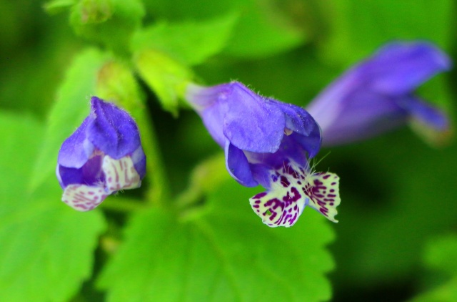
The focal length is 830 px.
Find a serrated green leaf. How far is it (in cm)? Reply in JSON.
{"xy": [68, 111], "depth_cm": 16.5}
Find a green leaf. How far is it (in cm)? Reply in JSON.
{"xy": [221, 255], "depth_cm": 17.0}
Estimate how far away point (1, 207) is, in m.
0.181
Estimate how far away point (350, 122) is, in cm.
20.9
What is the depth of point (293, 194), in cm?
14.2
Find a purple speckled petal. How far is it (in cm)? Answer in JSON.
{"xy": [296, 195], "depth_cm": 14.1}
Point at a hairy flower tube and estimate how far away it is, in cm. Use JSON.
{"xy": [267, 150], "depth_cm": 14.0}
